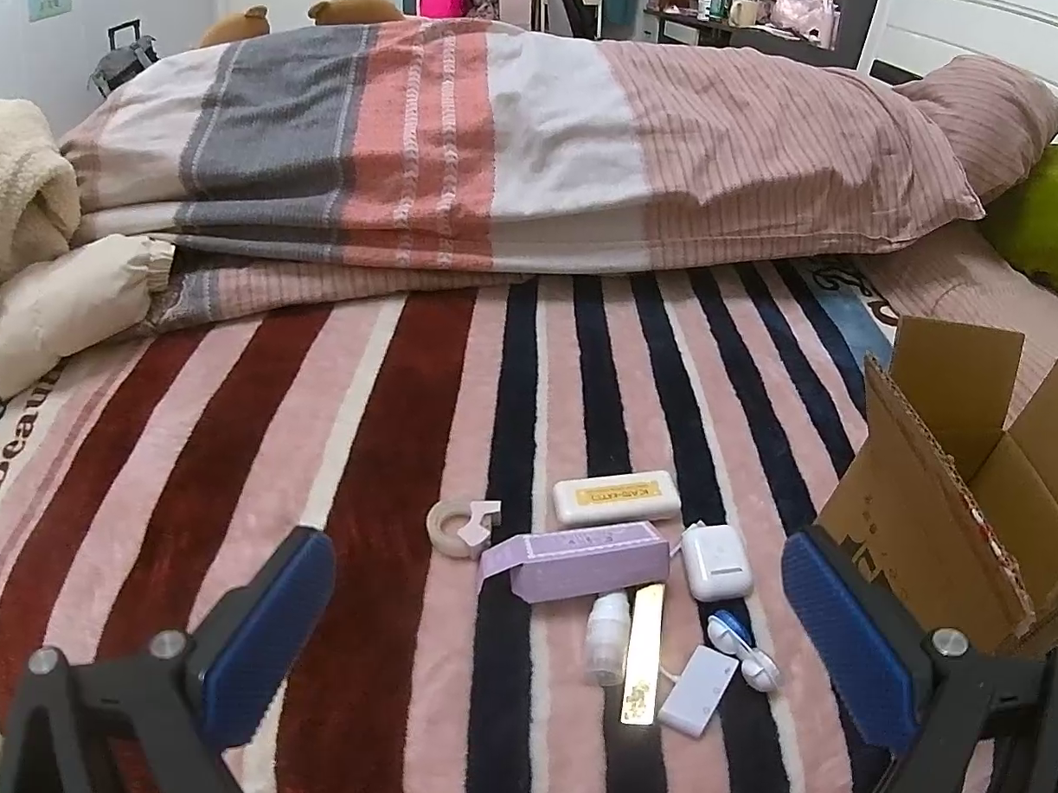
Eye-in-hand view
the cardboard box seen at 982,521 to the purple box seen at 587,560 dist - 20.6 centimeters.
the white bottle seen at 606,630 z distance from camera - 27.0 centimeters.
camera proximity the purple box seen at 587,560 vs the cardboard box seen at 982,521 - The cardboard box.
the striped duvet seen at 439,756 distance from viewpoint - 21.6 centimeters.
